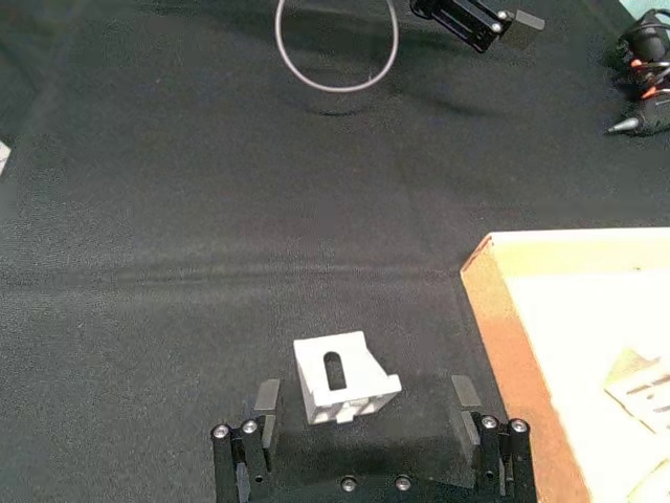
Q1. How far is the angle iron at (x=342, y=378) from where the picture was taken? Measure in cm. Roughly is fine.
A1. 20 cm.

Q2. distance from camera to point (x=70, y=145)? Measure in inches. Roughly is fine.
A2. 10 in.

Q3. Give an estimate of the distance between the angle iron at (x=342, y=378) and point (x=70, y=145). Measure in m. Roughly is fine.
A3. 0.22 m.

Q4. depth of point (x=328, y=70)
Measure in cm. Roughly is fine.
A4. 34 cm.

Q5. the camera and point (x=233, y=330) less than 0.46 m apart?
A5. Yes.

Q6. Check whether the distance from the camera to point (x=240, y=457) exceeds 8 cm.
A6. Yes.

